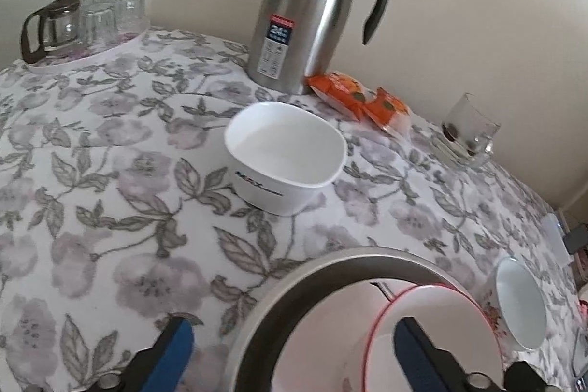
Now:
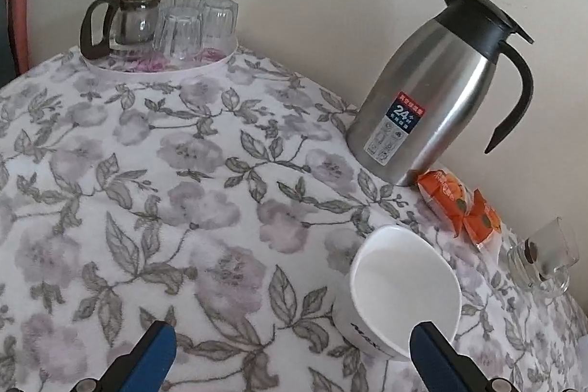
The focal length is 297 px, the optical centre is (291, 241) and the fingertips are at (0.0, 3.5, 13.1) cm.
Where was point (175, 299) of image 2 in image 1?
[102, 194]
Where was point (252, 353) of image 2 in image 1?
[163, 220]
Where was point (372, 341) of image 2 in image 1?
[261, 183]
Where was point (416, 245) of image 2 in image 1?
[292, 112]
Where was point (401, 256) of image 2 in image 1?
[279, 123]
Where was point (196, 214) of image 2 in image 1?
[118, 138]
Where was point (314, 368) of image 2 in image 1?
[219, 226]
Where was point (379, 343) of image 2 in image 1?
[267, 181]
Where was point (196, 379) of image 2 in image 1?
[118, 248]
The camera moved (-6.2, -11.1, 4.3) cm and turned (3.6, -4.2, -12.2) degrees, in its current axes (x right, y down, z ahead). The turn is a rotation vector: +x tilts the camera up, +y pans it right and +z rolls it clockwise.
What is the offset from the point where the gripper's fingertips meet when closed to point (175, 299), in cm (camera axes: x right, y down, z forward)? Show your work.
Same point in image 1: (102, 194)
Lens distortion: too large to triangulate
Depth: about 21.8 cm
Right of the camera: about -9.1 cm
Down from the camera: about 4.5 cm
Offset = (right, down, depth) - fingertips = (-9.1, 4.5, 21.8) - (0.0, 3.5, 13.1) = (-9.1, 1.0, 8.7) cm
Between the fingers? no
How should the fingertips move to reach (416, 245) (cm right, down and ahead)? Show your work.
Same point in image 1: (292, 112)
Lens distortion: too large to triangulate
Depth: about 25.3 cm
Right of the camera: about 11.4 cm
Down from the camera: about 0.4 cm
Offset = (right, down, depth) - fingertips = (11.4, 0.4, 25.3) - (0.0, 3.5, 13.1) = (11.4, -3.1, 12.2) cm
Between the fingers? no
